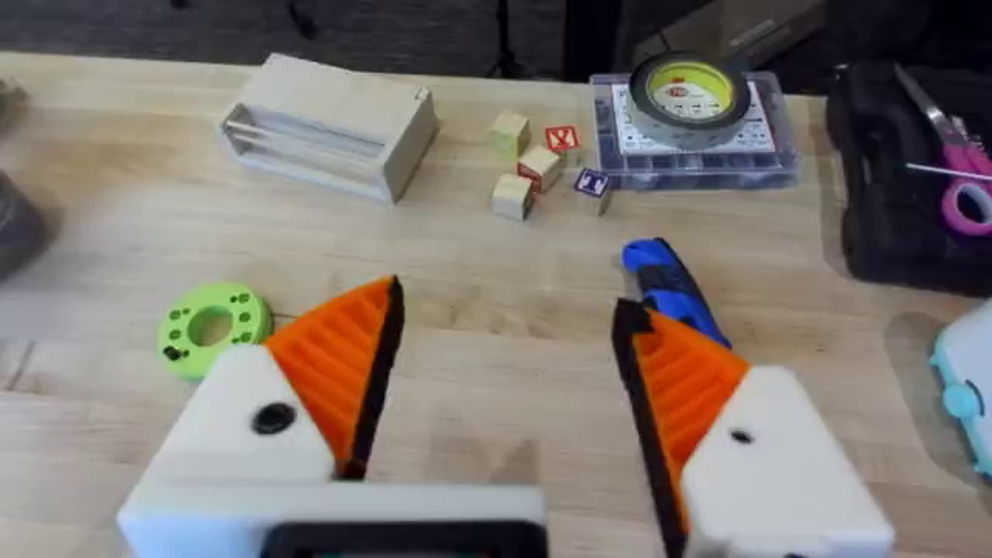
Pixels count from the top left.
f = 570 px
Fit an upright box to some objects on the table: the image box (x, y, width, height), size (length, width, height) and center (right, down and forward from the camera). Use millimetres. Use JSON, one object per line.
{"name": "green plastic ring", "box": [158, 282, 115, 99], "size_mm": [88, 74, 21], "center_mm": [-238, 43, 487]}
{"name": "small wooden block", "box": [491, 174, 45, 48], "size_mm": [34, 32, 31], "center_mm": [18, -75, 538]}
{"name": "small wooden block", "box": [574, 169, 38, 46], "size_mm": [34, 31, 31], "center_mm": [92, -79, 537]}
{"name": "clear plastic organizer box", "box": [591, 71, 209, 120], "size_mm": [189, 137, 35], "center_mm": [194, -145, 569]}
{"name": "small wooden block", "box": [518, 146, 46, 46], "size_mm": [35, 32, 32], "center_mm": [43, -103, 553]}
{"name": "white wooden box", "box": [220, 54, 217, 149], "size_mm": [189, 111, 54], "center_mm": [-163, -152, 576]}
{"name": "small wooden block", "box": [546, 126, 35, 40], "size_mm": [32, 30, 31], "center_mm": [66, -130, 567]}
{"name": "small wooden block", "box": [488, 110, 42, 50], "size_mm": [36, 33, 31], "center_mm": [15, -145, 578]}

